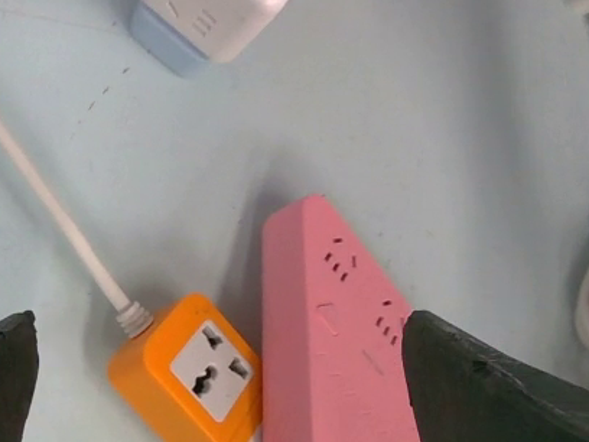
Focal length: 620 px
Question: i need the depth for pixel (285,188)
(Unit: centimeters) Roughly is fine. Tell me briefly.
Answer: 34cm or so.

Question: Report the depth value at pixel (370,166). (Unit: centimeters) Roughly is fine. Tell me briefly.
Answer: Close to 37cm.

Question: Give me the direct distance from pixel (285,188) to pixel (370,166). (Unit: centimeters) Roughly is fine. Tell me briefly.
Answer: roughly 6cm

